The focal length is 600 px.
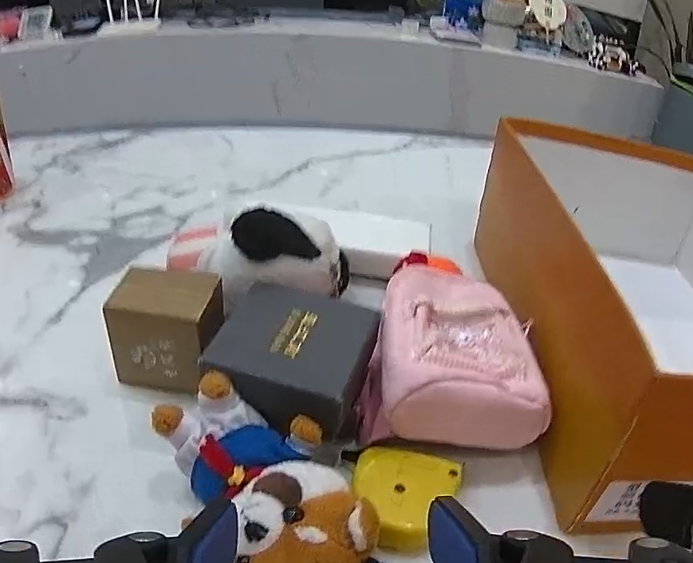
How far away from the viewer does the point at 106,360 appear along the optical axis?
361mm

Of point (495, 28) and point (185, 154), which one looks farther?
point (495, 28)

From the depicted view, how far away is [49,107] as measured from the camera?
1.752m

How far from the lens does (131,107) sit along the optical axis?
1794 millimetres

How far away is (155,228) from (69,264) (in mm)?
83

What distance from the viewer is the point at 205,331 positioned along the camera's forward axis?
32.2cm

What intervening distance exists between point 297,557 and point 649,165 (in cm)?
44.0

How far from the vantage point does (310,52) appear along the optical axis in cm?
174.9

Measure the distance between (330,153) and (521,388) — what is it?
0.428 meters

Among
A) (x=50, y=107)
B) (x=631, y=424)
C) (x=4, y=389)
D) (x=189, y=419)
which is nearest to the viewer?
(x=631, y=424)

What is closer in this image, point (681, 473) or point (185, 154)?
point (681, 473)

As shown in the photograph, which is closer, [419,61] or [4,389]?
[4,389]

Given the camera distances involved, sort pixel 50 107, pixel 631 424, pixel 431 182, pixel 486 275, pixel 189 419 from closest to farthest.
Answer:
1. pixel 631 424
2. pixel 189 419
3. pixel 486 275
4. pixel 431 182
5. pixel 50 107

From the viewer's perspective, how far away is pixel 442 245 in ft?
1.668

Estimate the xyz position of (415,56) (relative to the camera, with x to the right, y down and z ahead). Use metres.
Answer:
(0.214, -0.714, 1.777)

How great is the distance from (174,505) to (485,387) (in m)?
0.168

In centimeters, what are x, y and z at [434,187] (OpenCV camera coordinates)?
(9.0, -9.8, 60.5)

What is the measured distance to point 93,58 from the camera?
1.685 meters

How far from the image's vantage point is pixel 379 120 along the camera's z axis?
74.46 inches

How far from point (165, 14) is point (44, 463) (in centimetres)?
190.8

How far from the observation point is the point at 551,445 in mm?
308

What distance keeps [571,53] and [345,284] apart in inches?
73.69

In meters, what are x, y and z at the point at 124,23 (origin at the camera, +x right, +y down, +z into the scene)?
(-0.719, -0.878, 1.750)
